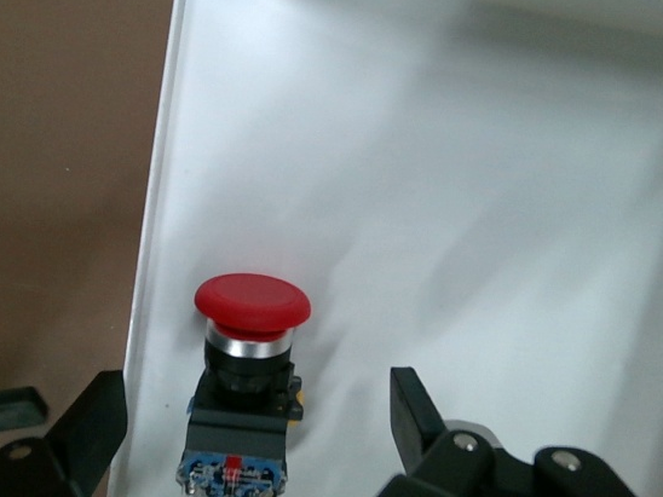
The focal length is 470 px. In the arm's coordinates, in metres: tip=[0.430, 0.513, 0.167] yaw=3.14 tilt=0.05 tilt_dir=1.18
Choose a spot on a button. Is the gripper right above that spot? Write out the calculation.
Button: at (249, 367)
Where the gripper would land: (262, 343)
Offset right in the picture ~ -0.005 m
Offset up in the picture ~ -0.009 m
Picture right, in the arm's axes = (cos(yaw), sin(yaw)) = (cos(3.14), sin(3.14)) = (-1.000, 0.002)
Picture up, in the arm's axes = (-sin(yaw), cos(yaw)) = (-0.002, -1.000)
Move = offset right * picture right + offset up * picture up = -0.005 * (-1.000, 0.002) + (-0.009) * (-0.002, -1.000) = (0.005, 0.009) m
New position = tip + move = (0.430, 0.513) + (0.005, 0.009) = (0.435, 0.522) m
Distance to move = sqrt(0.005**2 + 0.009**2) = 0.010 m
Lined up (within 0.02 m)? 0.010 < 0.02, so yes
